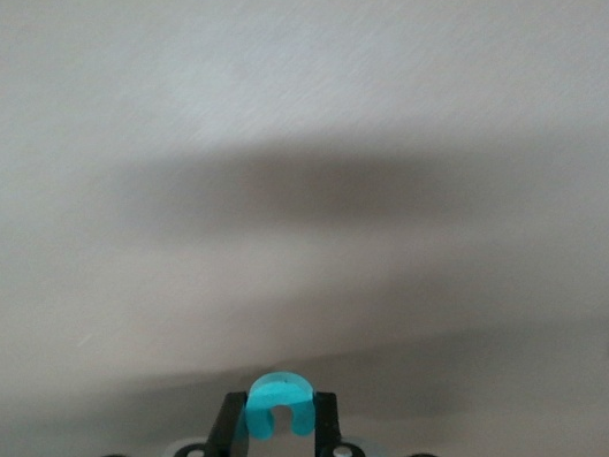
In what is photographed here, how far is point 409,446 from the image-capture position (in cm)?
17.0

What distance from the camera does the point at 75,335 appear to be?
164 millimetres

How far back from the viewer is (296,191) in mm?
151

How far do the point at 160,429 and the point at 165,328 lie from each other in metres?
0.044

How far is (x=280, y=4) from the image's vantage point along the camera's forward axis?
0.140 metres

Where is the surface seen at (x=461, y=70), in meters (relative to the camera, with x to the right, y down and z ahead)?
(0.050, -0.050, 0.143)

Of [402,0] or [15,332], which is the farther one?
[15,332]

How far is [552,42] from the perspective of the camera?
0.140 m

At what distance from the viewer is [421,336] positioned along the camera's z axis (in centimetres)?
16.1

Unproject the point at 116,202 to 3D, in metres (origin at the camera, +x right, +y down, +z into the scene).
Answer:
(-0.064, -0.009, 0.153)

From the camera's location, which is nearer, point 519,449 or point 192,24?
point 192,24

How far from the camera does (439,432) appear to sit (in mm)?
169

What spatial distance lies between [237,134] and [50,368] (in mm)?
114

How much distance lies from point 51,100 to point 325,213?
0.097 m

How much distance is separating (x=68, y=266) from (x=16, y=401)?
61 millimetres

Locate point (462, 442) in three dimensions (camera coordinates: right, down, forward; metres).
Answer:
(0.062, 0.084, 0.169)

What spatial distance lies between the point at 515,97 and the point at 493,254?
0.172ft

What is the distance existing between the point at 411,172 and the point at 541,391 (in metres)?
0.098

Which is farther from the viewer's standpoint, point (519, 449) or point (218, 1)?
point (519, 449)

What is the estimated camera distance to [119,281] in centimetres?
15.9

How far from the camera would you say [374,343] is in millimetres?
162
